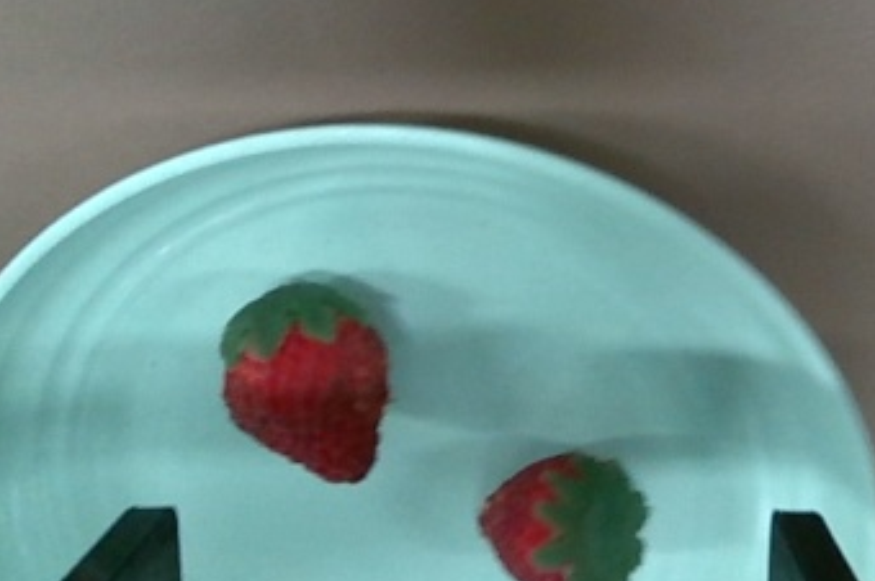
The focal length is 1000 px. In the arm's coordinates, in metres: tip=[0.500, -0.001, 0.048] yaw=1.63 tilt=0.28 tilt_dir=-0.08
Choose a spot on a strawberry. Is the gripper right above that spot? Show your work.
Strawberry: pixel (307, 363)
Where the gripper would land: (500, 361)
Gap right in the image: about -0.034 m
Gap up in the image: about 0.015 m
Image right, in the arm's axes = (cos(yaw), sin(yaw)) = (cos(1.63), sin(1.63)) = (-0.059, 0.998)
Image up, in the arm's axes = (-sin(yaw), cos(yaw)) = (-0.998, -0.059)
Move = gap right * image right + gap up * image up = -0.034 * (-0.059, 0.998) + 0.015 * (-0.998, -0.059) = (-0.013, -0.035) m
New position = tip + move = (0.500, -0.001) + (-0.013, -0.035) = (0.487, -0.036) m
Distance to move = sqrt((-0.013)^2 + (-0.035)^2) = 0.037 m
Lined up (within 0.02 m)? 0.037 >= 0.02, so no
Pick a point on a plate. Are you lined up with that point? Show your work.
Plate: pixel (559, 312)
Where the gripper would land: (500, 361)
Gap right in the image: about 0.012 m
Gap up in the image: about 0.012 m
Image right, in the arm's axes = (cos(yaw), sin(yaw)) = (cos(1.63), sin(1.63)) = (-0.059, 0.998)
Image up, in the arm's axes = (-sin(yaw), cos(yaw)) = (-0.998, -0.059)
Move = gap right * image right + gap up * image up = 0.012 * (-0.059, 0.998) + 0.012 * (-0.998, -0.059) = (-0.013, 0.011) m
New position = tip + move = (0.500, -0.001) + (-0.013, 0.011) = (0.487, 0.010) m
Distance to move = sqrt((-0.013)^2 + 0.011^2) = 0.017 m
Lined up (within 0.02 m)? 0.017 < 0.02, so yes
